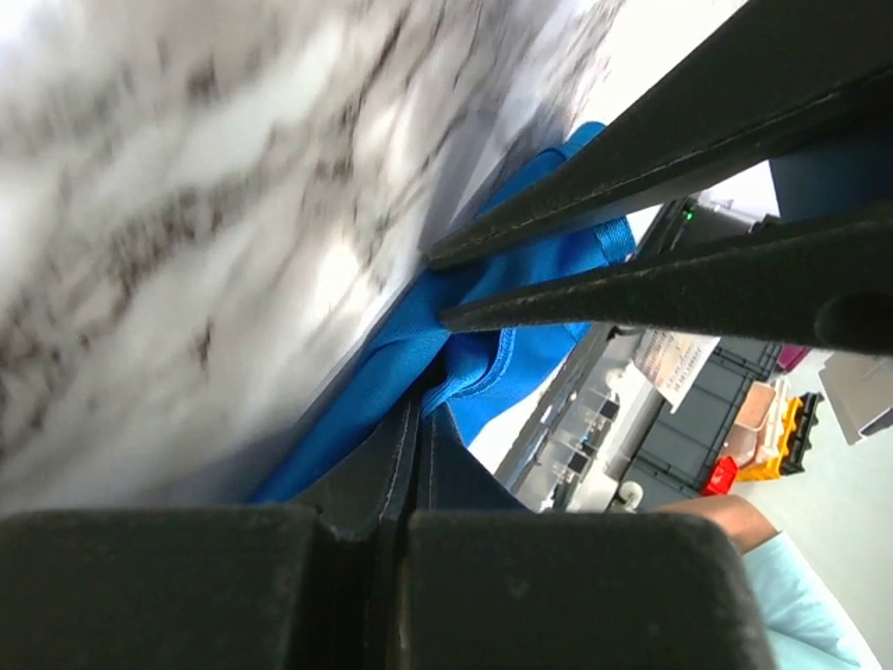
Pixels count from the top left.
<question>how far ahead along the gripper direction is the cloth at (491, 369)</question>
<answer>0.7 centimeters</answer>
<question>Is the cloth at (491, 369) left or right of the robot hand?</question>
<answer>right</answer>
